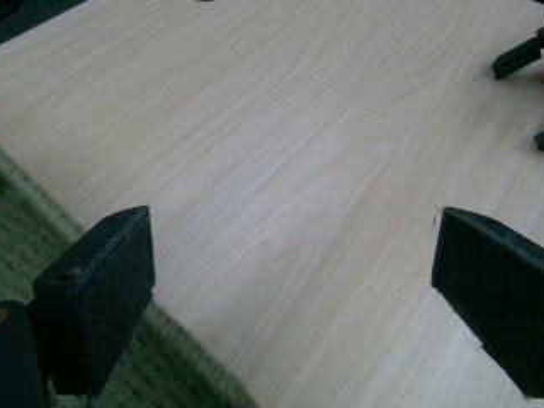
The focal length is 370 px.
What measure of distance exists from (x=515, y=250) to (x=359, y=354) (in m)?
0.18

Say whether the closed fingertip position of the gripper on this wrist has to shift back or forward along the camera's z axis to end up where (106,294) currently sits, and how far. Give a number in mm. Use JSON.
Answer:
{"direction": "back", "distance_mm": 42}

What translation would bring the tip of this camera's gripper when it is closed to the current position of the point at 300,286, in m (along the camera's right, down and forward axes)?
(0.012, 0.049, 0.138)

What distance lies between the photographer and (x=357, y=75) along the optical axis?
367 mm

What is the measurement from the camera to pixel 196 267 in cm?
25.4

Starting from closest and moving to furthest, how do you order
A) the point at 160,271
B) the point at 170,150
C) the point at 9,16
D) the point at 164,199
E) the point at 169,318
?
the point at 169,318 < the point at 160,271 < the point at 164,199 < the point at 170,150 < the point at 9,16

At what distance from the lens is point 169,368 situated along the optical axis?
21.5cm

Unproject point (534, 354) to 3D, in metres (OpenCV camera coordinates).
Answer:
(0.048, 0.028, 0.069)

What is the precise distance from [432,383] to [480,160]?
191mm

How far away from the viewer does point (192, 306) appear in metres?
0.24

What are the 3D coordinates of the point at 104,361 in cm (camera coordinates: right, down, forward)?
(-3.3, 3.1, 7.0)

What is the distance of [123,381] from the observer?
20.9 centimetres

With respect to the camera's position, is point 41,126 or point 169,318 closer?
point 169,318

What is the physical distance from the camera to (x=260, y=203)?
283mm

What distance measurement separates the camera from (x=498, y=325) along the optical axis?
7.7 centimetres

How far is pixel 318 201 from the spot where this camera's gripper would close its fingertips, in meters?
0.18

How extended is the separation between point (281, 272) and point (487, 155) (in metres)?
0.21

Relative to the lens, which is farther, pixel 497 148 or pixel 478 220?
pixel 497 148

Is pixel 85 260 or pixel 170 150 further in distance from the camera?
pixel 170 150

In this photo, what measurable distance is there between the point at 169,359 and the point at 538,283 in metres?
0.20

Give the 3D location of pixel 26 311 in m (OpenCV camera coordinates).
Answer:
(-0.042, 0.019, 0.062)

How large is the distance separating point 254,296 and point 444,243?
17.0cm

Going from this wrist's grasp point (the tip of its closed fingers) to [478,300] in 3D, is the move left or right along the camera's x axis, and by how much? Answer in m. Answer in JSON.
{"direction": "right", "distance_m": 0.039}

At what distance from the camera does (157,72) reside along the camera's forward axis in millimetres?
354

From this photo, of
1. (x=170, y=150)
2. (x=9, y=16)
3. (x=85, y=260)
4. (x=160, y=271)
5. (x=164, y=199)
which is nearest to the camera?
(x=85, y=260)

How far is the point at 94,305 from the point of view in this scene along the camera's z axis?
0.07 meters

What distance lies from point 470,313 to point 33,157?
325 millimetres
